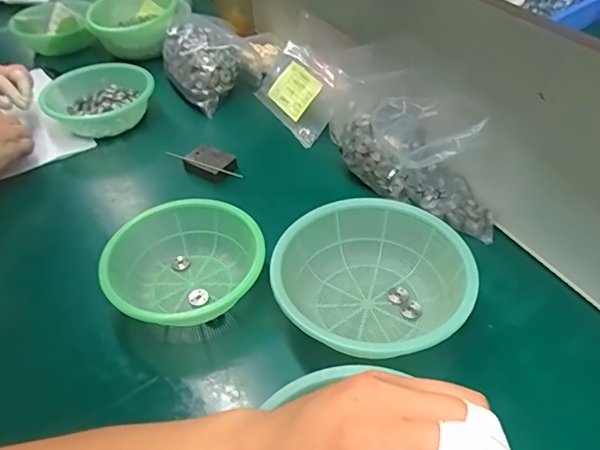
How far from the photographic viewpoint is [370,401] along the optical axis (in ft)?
0.642

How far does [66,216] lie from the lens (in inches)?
26.14

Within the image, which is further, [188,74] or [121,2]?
[121,2]

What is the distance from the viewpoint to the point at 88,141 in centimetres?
75.3

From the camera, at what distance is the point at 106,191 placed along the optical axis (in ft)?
2.220

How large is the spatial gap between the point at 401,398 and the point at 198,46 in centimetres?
75.1

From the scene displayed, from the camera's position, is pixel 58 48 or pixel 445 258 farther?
pixel 58 48

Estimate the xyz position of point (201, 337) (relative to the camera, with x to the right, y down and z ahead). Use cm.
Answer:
(-10.3, 11.8, 50.5)

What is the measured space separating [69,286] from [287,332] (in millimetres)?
298

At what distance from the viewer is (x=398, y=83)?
580 millimetres

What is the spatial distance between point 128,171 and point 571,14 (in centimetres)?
80.9

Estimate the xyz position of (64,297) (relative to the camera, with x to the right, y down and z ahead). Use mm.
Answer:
(-301, 93, 620)

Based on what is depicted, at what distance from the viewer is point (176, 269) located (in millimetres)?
555

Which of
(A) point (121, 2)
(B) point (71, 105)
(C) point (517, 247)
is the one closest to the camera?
(C) point (517, 247)

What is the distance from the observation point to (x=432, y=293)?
50.5 centimetres

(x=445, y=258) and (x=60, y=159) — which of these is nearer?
(x=445, y=258)

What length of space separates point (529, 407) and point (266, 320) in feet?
0.859

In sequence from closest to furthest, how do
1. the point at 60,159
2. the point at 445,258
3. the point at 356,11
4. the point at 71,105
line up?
the point at 445,258, the point at 60,159, the point at 71,105, the point at 356,11

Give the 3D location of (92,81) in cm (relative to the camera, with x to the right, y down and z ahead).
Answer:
(-33.5, -22.9, 81.2)

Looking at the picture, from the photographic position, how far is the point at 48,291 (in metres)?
0.614

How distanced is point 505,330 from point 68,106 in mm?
717

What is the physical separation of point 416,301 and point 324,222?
12.9cm

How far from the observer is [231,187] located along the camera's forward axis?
2.605ft
